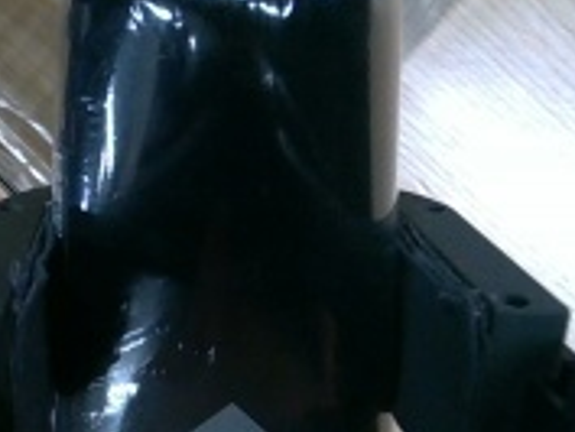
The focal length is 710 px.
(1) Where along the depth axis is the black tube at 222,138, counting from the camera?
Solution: About 0.076 m.
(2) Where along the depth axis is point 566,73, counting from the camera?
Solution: About 0.220 m.
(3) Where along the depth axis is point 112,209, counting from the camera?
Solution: About 0.078 m.
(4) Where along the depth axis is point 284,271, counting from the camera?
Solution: About 0.080 m.
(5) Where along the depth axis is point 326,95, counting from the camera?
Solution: About 0.079 m.
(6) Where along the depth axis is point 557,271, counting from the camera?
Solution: About 0.218 m.
